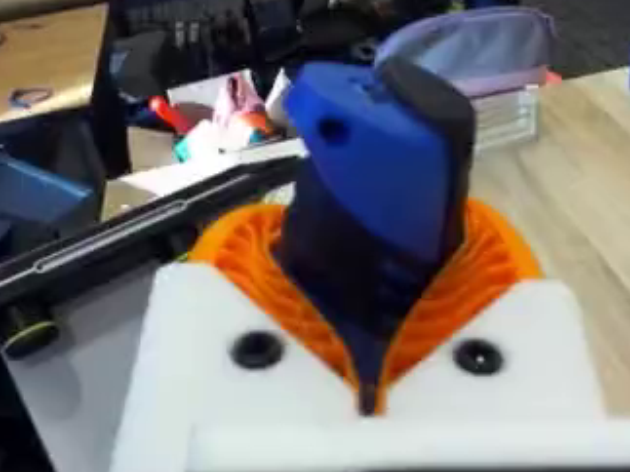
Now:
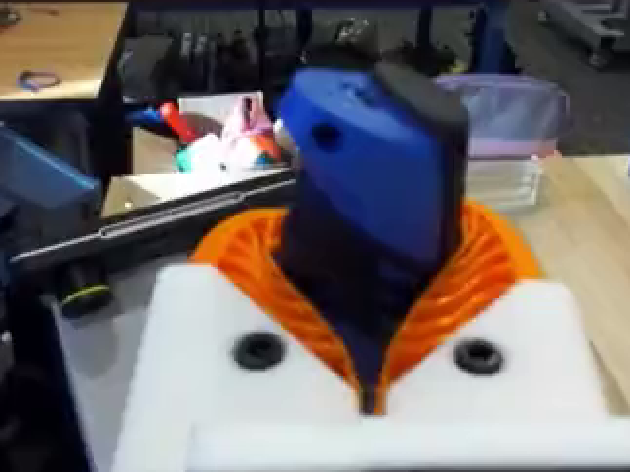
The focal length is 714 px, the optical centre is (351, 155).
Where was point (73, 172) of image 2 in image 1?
[67, 183]
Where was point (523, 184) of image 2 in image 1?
[520, 116]
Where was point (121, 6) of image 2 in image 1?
[103, 9]
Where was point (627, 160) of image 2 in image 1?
[626, 74]
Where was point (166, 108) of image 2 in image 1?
[156, 102]
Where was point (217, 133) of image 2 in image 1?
[209, 118]
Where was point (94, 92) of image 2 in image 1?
[85, 99]
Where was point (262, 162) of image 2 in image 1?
[256, 140]
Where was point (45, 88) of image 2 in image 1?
[37, 103]
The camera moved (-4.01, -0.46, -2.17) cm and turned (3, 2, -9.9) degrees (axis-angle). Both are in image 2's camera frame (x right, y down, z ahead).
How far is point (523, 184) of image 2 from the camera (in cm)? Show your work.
Same point in image 1: (520, 116)
Lens distortion: small
Without the rotation = (520, 116) rotated by (-3, -2, 9.9) degrees = (495, 181)
Parallax in x = 495 - 523 = -28 px
Pixels from centre = 495 - 351 = 144 px
Depth = (focal length · move right - pixels from centre · move ahead) / parallax = (714 · (-4.01) - 144 · (-2.17)) / (-28) = (-2863.14 - (-312.48)) / (-28) = -2550.66 / (-28) = 91.1 cm
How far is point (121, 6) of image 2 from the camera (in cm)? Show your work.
Same point in image 1: (103, 9)
Lens distortion: small
Without the rotation = (103, 9) rotated by (-3, -2, 9.9) degrees = (103, 3)
Parallax in x = 103 - 121 = -18 px
Pixels from centre = 103 - 351 = -248 px
Depth = (focal length · move right - pixels from centre · move ahead) / parallax = (714 · (-4.01) - (-248) · (-2.17)) / (-18) = (-2863.14 - 538.16) / (-18) = -3401.3 / (-18) = 189.0 cm
